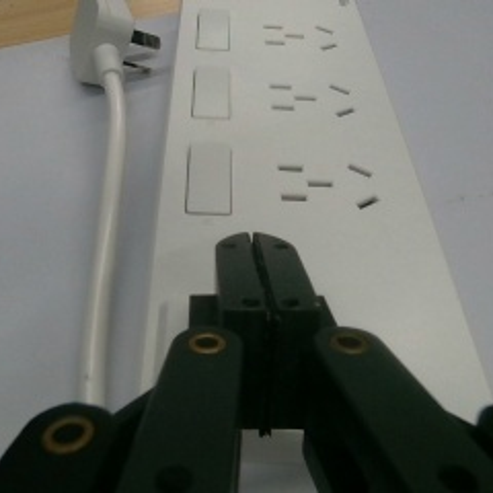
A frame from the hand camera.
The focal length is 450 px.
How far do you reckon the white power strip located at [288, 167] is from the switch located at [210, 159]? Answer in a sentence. The white power strip located at [288, 167] and the switch located at [210, 159] sit about 0.026 meters from each other.
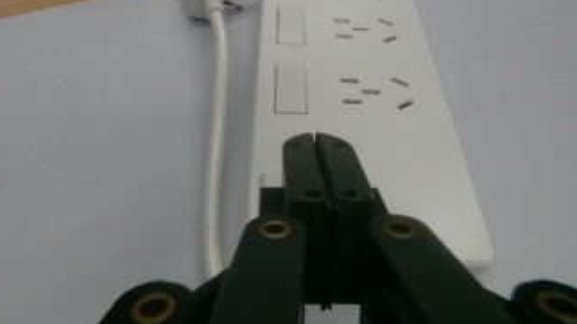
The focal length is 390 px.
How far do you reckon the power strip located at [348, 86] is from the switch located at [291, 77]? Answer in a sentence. The power strip located at [348, 86] and the switch located at [291, 77] sit about 0.026 meters from each other.
